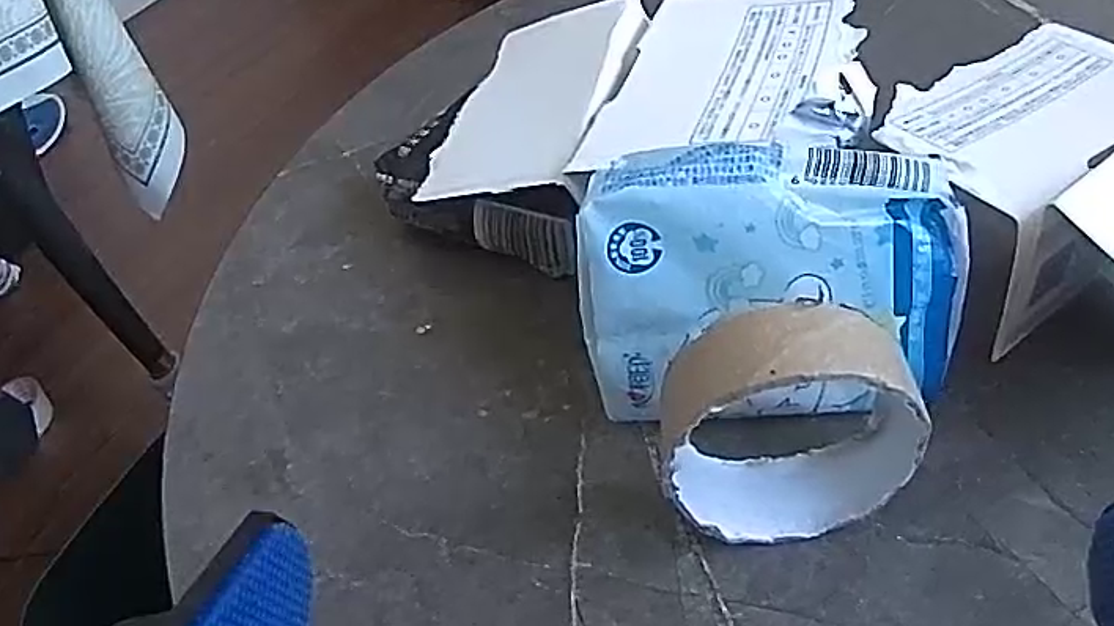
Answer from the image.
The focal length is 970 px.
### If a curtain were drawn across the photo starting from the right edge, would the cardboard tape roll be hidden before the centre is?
Yes

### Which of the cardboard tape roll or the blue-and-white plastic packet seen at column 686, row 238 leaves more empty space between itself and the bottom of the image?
The blue-and-white plastic packet

